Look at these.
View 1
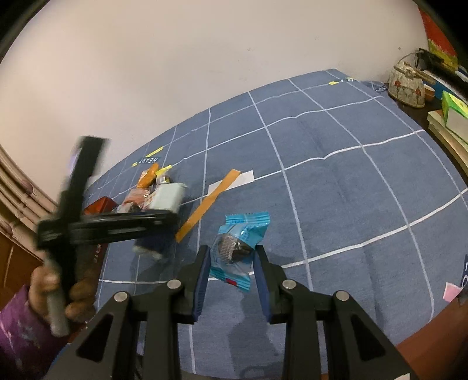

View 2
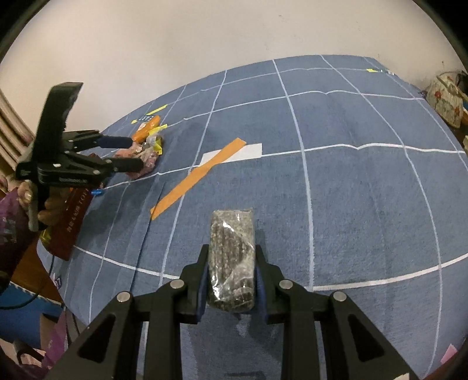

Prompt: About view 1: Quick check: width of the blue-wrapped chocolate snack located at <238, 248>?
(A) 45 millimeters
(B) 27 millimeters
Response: B

